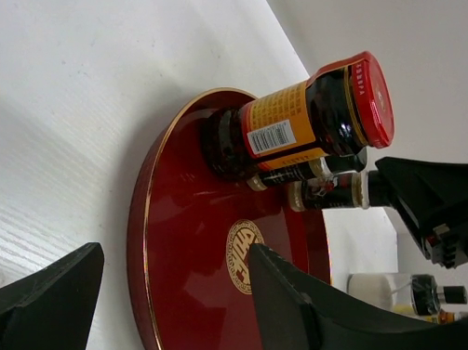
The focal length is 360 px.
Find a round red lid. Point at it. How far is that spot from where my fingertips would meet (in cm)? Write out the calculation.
Where the fingertips would meet: at (174, 251), depth ≈ 14.9 cm
Round red lid: at (369, 85), depth ≈ 22.3 cm
Ahead = object depth − fingertip depth = 22.3 − 14.9 = 7.4 cm
Right of the fingertips ≈ 11.9 cm
Down from the fingertips ≈ -9.5 cm
Distance = √(ahead² + right² + down²) = √(7.4² + 11.9² + (-9.5)²) = 16.9 cm
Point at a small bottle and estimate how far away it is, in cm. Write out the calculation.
Location: (326, 166)
Opposite edges: (249, 184), (367, 158)
Apparent span = √((367 − 249)² + (184 − 158)²) = 121 px
True span ≈ 10.5 cm
Distance from the camera = focal length × true span / apparent span = 360 × 10.5 / 121 = 31.2 cm
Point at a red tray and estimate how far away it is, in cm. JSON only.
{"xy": [195, 222], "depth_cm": 28.7}
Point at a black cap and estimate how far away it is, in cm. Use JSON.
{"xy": [456, 294], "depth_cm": 47.3}
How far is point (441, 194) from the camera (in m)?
0.29
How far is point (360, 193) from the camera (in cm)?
32.9
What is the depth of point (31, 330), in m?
0.09
